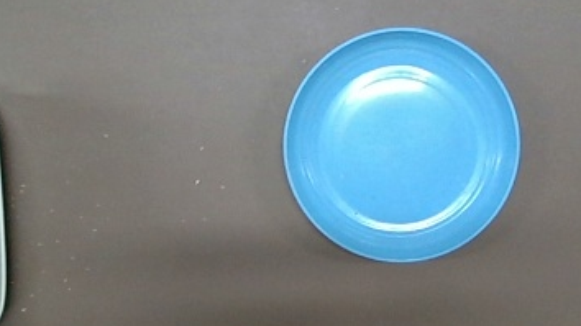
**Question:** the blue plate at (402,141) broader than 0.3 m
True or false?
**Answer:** false

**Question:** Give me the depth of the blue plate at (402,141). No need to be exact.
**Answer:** Looks like 55 cm.

